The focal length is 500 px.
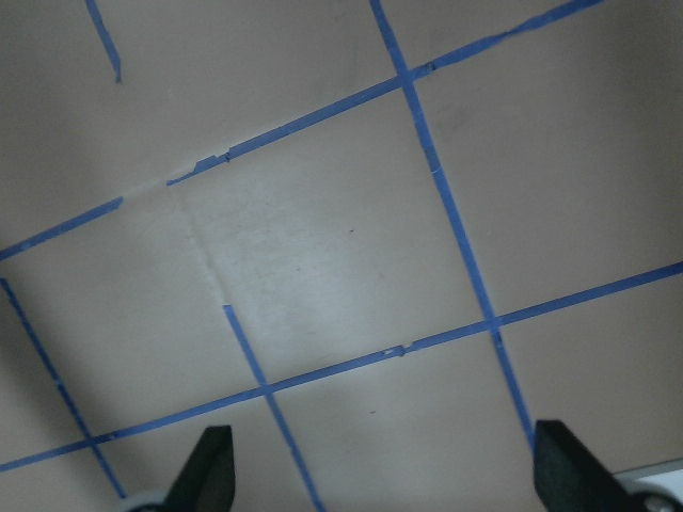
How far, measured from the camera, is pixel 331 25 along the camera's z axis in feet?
1.411

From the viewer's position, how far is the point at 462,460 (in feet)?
1.711

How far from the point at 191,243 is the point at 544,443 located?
1.406 feet

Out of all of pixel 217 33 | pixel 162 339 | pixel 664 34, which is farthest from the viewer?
pixel 162 339

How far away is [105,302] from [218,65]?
0.921ft

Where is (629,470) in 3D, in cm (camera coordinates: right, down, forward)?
(28.6, 21.5, 49.4)

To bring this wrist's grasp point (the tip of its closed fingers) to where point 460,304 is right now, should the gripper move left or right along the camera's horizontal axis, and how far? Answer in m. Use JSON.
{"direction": "right", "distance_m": 0.100}

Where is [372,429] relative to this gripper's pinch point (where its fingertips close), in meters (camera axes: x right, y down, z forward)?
(0.019, 0.127, 0.368)

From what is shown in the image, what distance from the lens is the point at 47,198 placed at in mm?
518

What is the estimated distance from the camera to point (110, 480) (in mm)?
607

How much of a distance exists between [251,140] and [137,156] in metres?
0.119

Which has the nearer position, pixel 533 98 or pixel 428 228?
pixel 533 98

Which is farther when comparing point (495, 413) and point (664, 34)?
point (495, 413)

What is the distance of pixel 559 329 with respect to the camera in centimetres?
46.8

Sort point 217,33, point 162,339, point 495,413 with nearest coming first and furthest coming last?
point 217,33, point 495,413, point 162,339

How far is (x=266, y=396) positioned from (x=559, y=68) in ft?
1.391

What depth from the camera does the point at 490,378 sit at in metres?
0.492

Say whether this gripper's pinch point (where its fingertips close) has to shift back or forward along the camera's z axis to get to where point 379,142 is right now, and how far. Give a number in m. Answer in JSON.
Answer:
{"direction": "forward", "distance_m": 0.289}

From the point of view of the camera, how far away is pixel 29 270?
0.545 metres

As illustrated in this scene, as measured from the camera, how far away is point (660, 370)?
0.463 meters

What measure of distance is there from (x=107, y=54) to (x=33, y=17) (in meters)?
0.081

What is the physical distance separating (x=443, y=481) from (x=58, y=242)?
486mm

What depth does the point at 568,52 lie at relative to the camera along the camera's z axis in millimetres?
407

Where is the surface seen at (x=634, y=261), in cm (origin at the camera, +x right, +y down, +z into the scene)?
(25.9, 0.5, 44.1)

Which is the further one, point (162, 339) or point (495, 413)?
point (162, 339)

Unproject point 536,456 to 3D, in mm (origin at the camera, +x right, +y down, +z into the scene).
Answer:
(56, 59, 145)

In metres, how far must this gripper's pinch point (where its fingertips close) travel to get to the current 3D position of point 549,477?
0.051
